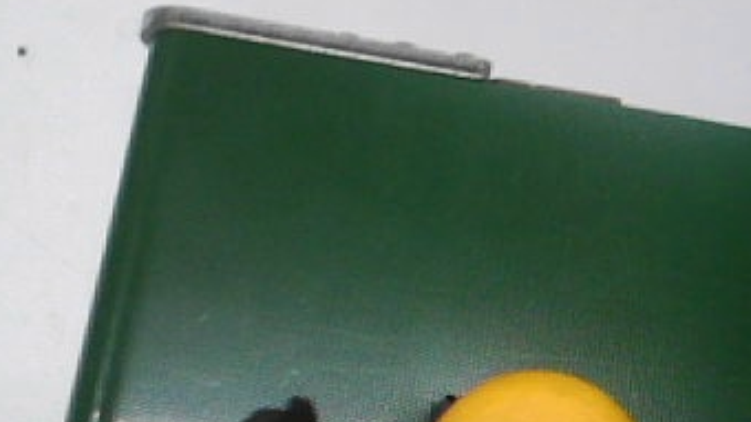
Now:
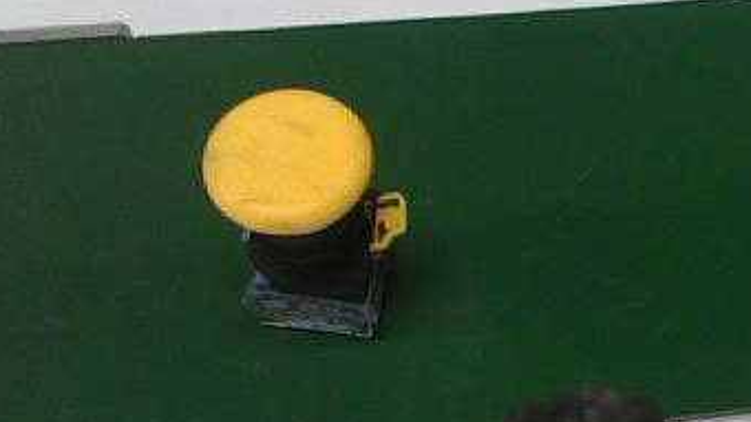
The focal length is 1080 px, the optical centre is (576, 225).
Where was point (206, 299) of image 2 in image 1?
out of view
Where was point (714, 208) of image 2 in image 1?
out of view
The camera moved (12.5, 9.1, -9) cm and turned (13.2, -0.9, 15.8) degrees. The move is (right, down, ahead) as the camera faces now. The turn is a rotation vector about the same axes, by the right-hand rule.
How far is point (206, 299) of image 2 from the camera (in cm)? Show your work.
Match in image 1: out of view, so can't triangulate
Depth by eye ≈ 30.7 cm
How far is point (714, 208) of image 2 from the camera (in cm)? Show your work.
Match in image 1: out of view, so can't triangulate
Depth by eye ≈ 33.2 cm
